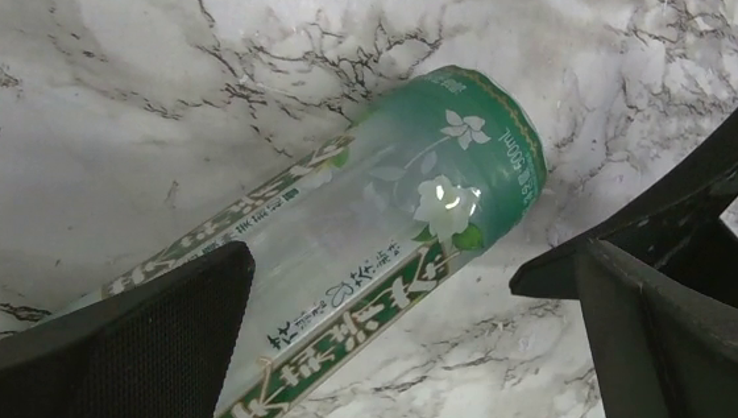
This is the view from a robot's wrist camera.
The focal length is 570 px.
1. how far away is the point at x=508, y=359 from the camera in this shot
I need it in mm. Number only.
317
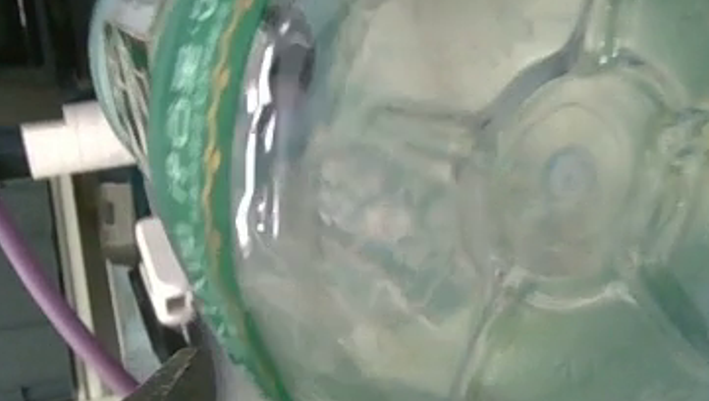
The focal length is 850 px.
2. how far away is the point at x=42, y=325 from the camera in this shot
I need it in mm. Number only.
1917
